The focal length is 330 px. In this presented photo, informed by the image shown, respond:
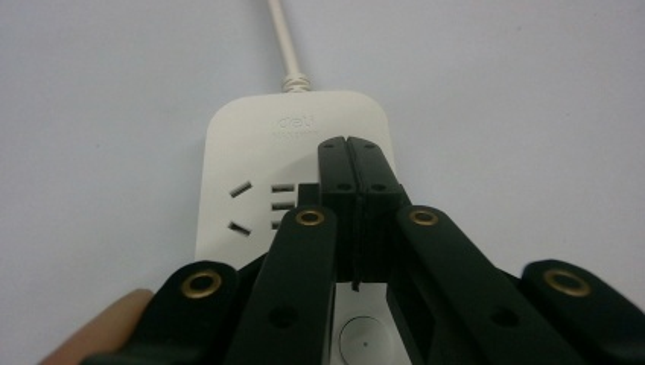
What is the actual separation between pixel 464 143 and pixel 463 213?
1.40 inches

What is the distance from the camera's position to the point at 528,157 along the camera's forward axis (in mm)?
153

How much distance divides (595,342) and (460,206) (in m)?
0.098

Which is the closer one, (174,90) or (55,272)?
(55,272)

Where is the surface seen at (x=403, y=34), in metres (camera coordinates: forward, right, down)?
(0.188, 0.046, -0.085)

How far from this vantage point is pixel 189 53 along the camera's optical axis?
0.187 meters

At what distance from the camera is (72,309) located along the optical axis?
130 mm

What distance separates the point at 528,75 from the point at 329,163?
14.1cm

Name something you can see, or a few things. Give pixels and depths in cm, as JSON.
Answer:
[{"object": "round button", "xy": [364, 342], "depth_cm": 9.1}]

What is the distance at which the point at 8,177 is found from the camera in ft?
0.521

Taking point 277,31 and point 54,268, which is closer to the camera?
point 54,268

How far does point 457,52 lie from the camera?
181mm

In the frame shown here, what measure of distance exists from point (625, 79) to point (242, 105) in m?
0.192

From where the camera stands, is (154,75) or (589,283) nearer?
(589,283)

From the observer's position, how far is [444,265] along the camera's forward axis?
0.205ft

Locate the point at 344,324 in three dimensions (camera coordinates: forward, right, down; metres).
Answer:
(0.093, 0.006, 0.040)

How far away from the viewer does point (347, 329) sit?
0.302ft

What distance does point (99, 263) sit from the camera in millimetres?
137
